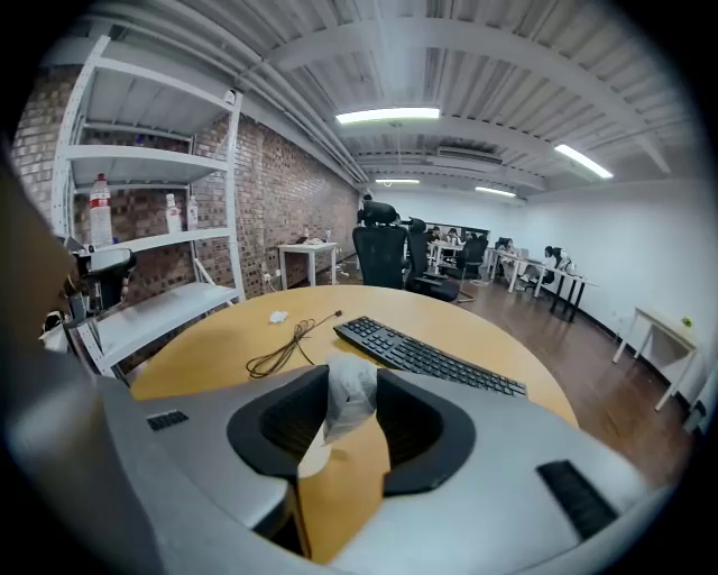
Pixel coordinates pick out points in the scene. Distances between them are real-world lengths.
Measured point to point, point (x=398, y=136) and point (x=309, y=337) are 3.46 m apart.
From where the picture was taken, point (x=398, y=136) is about 2.36 m away.
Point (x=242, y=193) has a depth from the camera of 1.48 m.
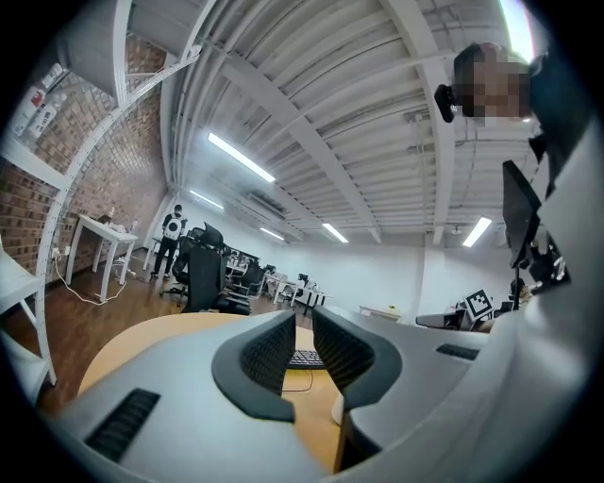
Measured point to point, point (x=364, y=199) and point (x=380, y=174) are 0.81 m apart.
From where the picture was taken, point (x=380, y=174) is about 2.03 m away.
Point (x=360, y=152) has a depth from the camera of 1.78 m.
